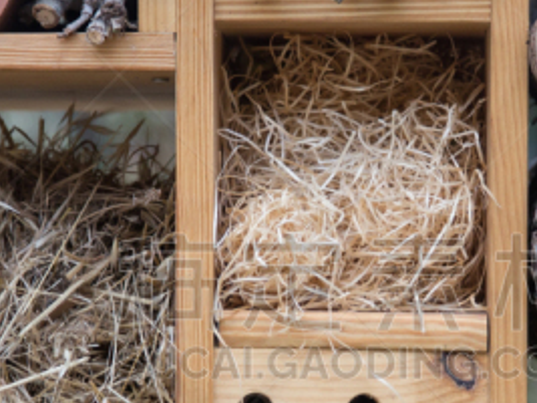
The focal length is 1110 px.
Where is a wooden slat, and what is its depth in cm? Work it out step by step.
Pixel: (356, 9)
Edge pixels: (216, 13), (525, 13)
Span in the image = 525 - 216 = 309 px
Physical span ≈ 11.9 cm
Distance from the camera = focal length * physical span / span in the image = 1110 * 11.9 / 309 = 42.7 cm
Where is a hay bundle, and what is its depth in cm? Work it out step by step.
Pixel: (352, 176)
Edge pixels: (288, 319), (413, 39)
Span in the image = sqrt((413 - 288)^2 + (319 - 39)^2) = 307 px
Physical span ≈ 12.2 cm
Distance from the camera = focal length * physical span / span in the image = 1110 * 12.2 / 307 = 44.1 cm
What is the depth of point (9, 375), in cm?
43.7
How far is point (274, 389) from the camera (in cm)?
42.1
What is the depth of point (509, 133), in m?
0.422
